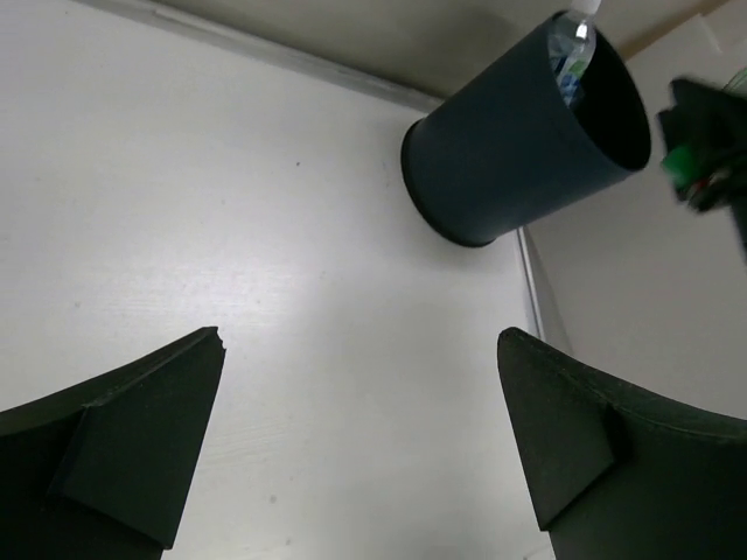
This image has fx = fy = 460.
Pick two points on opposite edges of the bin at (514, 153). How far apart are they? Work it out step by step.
True span ~ 33.8 cm
Edges: (406, 181), (630, 75)
Span in the image = sqrt((630 - 406)**2 + (181 - 75)**2) = 248 px
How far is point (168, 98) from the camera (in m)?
0.513
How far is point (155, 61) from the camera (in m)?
0.516
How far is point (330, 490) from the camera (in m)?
0.504
